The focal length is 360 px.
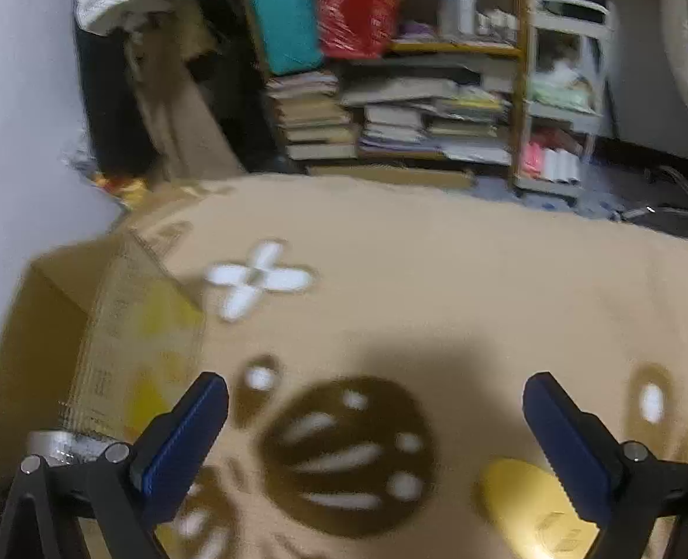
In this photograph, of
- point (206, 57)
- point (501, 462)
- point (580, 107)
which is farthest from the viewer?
point (206, 57)

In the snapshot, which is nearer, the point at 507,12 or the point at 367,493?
the point at 367,493

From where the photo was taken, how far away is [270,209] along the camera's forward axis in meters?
0.39

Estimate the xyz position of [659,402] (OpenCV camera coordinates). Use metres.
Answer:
(0.221, 0.091, 0.171)

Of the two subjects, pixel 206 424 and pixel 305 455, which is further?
pixel 305 455

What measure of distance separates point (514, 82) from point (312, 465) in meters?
0.93

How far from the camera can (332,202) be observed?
1.230 ft

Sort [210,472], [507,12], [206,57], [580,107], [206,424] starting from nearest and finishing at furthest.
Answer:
[206,424]
[210,472]
[580,107]
[507,12]
[206,57]

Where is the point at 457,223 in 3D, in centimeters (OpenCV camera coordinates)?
(10.4, -5.2, 32.0)

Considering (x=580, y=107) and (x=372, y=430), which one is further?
(x=580, y=107)

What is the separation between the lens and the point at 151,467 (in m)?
0.07

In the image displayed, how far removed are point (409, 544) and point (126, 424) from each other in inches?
7.02

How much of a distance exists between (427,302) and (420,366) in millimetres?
55

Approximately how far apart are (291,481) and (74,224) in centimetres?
116.6

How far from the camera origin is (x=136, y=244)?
21.3 cm

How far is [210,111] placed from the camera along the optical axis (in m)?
0.89

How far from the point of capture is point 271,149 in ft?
3.59

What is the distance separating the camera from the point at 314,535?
0.18 metres

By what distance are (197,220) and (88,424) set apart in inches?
12.01

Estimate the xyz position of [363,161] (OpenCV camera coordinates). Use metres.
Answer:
(0.054, -0.345, 1.017)

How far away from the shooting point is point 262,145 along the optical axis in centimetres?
108.8

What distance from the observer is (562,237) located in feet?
0.94

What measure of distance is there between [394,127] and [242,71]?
0.50m
